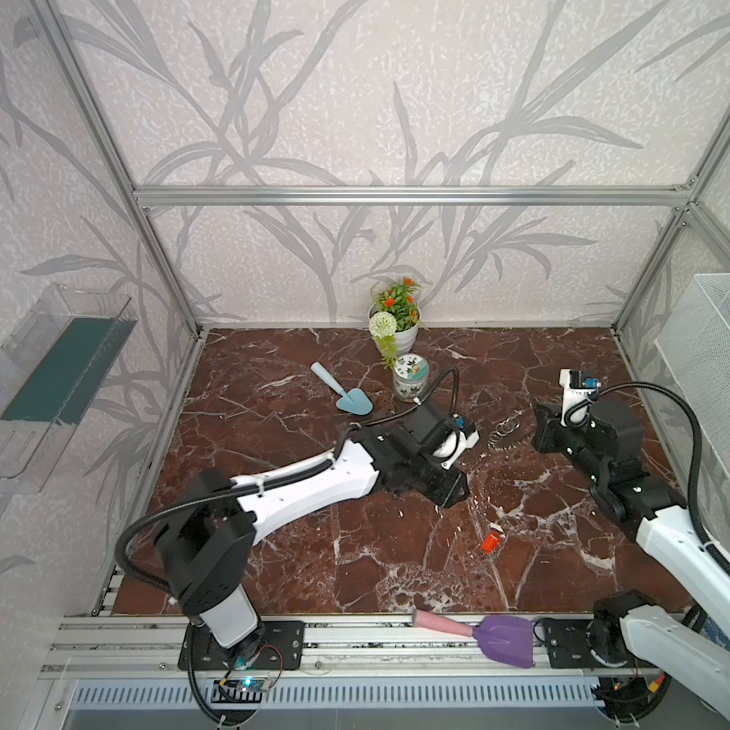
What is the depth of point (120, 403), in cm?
95.8
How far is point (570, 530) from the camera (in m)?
0.883
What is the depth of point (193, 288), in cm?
117.8
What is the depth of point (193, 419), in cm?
105.5
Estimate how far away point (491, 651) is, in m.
0.747
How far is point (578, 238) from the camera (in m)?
1.083
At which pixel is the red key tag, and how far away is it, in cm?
(493, 539), 86.8 cm
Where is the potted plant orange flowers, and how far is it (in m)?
(393, 319), 1.044 m
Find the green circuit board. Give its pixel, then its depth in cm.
(235, 685), 71.8 cm
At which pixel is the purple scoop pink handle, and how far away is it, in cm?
(508, 639), 75.1 cm
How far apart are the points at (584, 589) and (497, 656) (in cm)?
20.7
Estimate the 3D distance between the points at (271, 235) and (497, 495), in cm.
78.1
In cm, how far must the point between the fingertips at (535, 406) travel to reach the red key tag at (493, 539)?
27.6
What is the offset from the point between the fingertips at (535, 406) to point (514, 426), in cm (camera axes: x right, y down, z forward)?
-3.2, 4.0, 1.7
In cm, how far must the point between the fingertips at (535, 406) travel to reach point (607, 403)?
18.7
